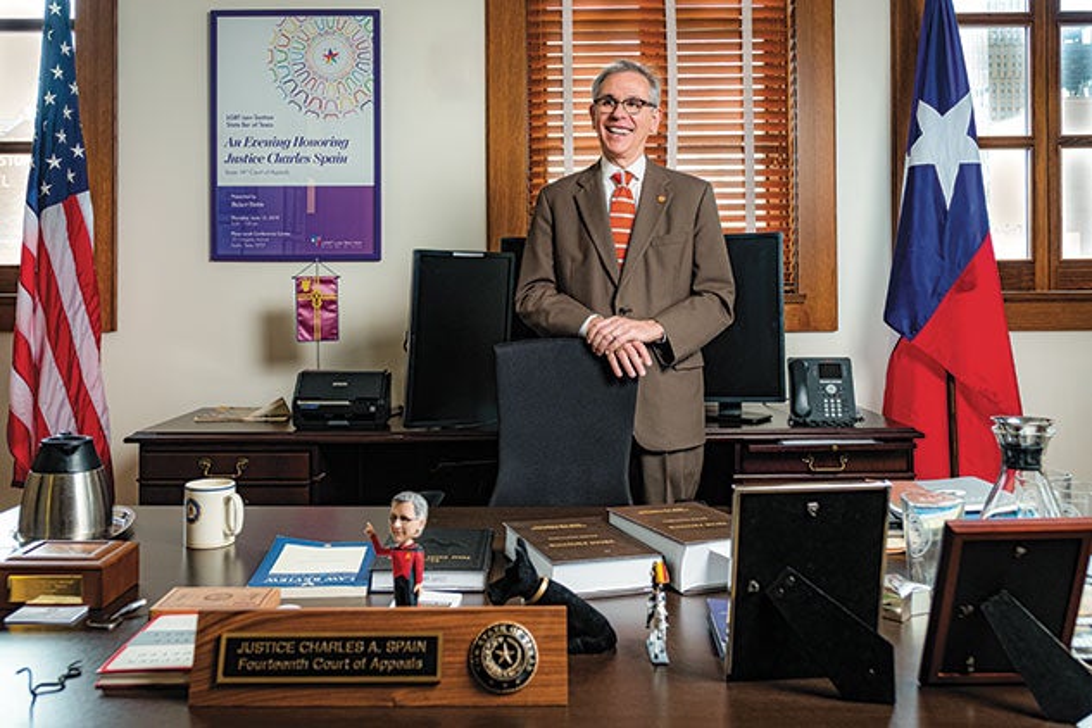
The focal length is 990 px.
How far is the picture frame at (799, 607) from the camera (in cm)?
90.3
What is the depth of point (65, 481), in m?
1.38
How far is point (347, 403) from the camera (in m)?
2.96
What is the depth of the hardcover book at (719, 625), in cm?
105.7
